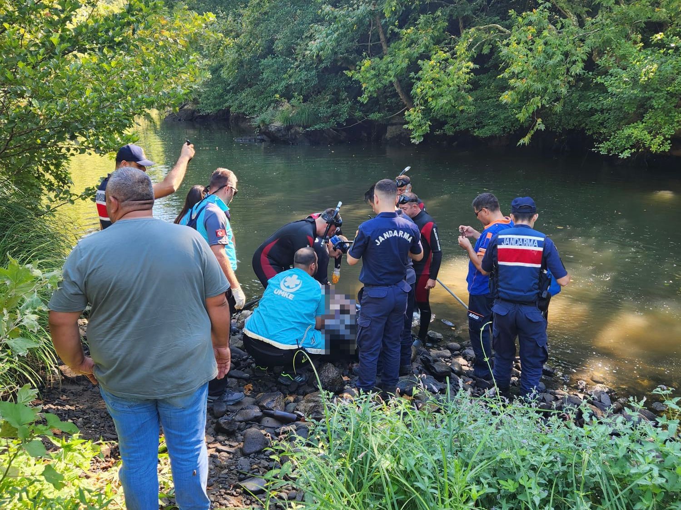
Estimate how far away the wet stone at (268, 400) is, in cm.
437.9
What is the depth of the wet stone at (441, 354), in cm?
590.6
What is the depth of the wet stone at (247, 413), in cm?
411.3
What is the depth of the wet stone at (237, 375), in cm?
488.7
